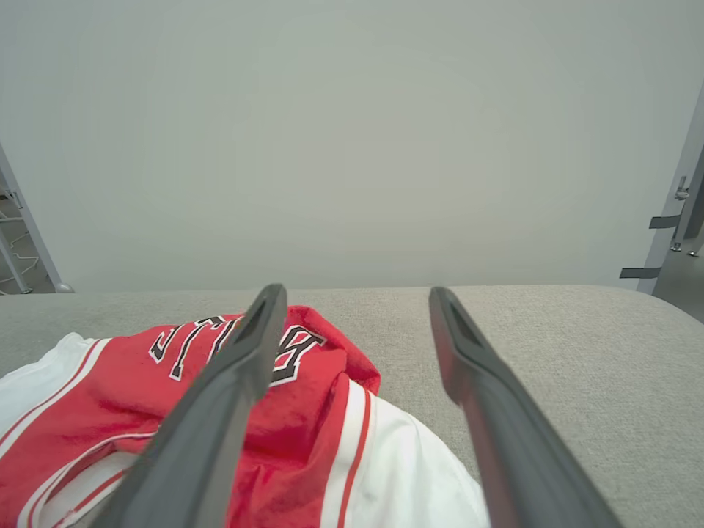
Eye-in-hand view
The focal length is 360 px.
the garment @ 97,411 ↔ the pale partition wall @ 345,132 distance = 48.0 cm
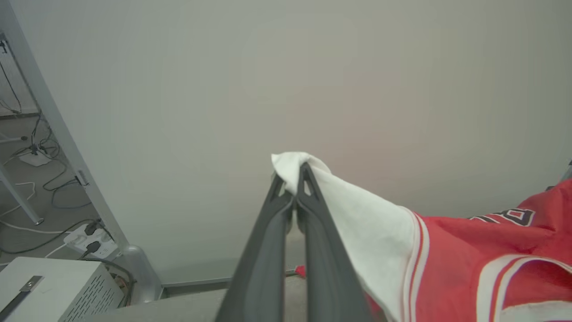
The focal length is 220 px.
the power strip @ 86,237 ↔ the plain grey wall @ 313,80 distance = 100.6 cm
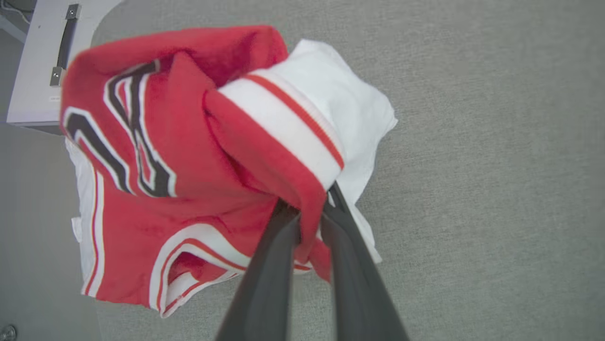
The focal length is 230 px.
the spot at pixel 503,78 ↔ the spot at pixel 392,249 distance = 18.3 cm
